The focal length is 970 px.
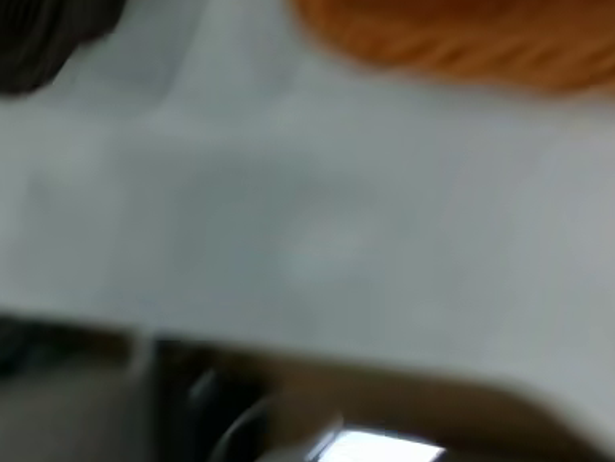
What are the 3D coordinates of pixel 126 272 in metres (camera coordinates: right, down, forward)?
(-0.088, 0.020, 0.470)

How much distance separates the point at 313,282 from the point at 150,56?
0.134 metres

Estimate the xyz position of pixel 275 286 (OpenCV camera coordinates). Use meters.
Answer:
(-0.014, 0.025, 0.438)

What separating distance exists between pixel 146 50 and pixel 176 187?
0.067 metres

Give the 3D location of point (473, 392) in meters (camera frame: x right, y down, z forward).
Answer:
(0.070, 0.069, 0.418)

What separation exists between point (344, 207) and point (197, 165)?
7.6cm

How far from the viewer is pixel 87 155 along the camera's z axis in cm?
47.8

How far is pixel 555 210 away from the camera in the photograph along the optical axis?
0.389 metres

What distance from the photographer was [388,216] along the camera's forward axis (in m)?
0.415

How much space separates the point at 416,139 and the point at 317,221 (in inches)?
2.19

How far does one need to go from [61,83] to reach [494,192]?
223 millimetres

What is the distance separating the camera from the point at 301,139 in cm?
43.1

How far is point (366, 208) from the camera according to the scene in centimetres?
41.9

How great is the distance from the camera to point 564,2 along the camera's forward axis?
37.9 centimetres

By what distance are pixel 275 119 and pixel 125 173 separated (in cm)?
8.4

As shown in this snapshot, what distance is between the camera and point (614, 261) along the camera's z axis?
0.380 meters

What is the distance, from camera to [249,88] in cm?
44.1

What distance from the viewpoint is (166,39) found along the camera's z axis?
45.8 cm
